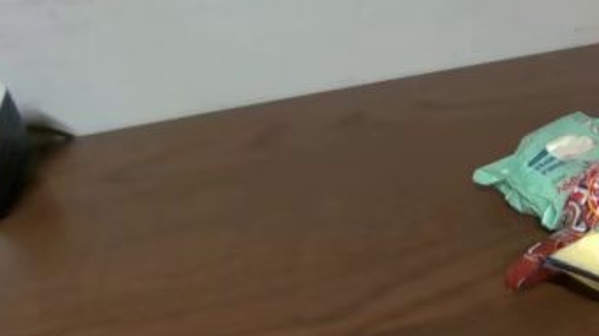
Who's farther from the camera here, the spot at (101, 218) or the spot at (580, 193)?
the spot at (101, 218)
Tell me the distance between the camera and the spot at (209, 11).
54.8 centimetres
Compute the depth of the spot at (515, 53) in camera coordinates.
60.2 centimetres
